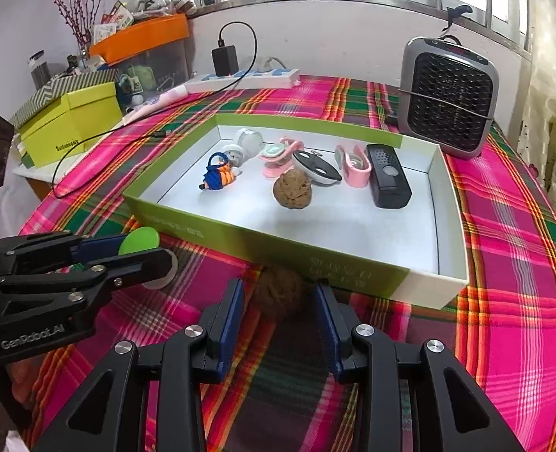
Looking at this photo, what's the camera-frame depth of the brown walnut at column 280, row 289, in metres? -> Estimated at 0.121 m.
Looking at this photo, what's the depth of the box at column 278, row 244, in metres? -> Estimated at 0.125 m.
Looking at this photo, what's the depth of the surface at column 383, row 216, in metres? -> Estimated at 0.172 m.
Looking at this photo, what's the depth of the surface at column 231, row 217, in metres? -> Estimated at 0.184 m.
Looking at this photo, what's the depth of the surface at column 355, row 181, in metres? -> Estimated at 0.190 m.
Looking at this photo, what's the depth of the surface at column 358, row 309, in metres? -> Estimated at 0.127 m.
